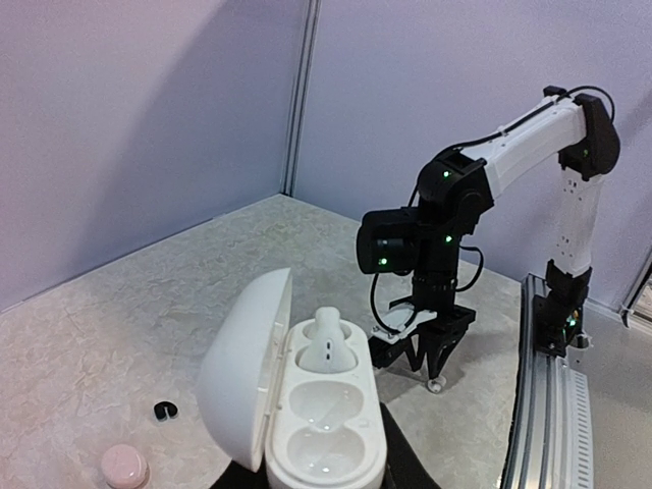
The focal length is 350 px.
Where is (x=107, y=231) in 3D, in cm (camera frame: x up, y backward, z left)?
(1.5, -56.3, 40.3)

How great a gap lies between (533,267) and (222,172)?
81.0cm

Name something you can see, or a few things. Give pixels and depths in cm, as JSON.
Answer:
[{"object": "white charging case", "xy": [324, 433], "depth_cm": 6.3}]

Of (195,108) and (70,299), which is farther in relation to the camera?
(195,108)

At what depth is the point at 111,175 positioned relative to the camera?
535 millimetres

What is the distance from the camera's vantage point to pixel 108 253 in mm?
578

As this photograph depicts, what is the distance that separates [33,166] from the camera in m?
0.40

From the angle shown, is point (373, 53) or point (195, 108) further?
point (373, 53)

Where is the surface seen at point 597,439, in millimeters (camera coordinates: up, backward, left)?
(-292, -337, -402)

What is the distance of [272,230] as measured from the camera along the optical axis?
2.574 feet

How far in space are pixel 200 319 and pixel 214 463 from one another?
9.18 inches

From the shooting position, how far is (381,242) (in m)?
0.37

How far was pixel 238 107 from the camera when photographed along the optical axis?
29.98 inches

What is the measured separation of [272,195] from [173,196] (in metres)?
0.37

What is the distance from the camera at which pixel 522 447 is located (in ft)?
1.12

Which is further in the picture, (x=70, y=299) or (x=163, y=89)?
(x=163, y=89)

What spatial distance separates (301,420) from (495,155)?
37.0 cm

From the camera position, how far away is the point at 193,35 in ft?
1.86
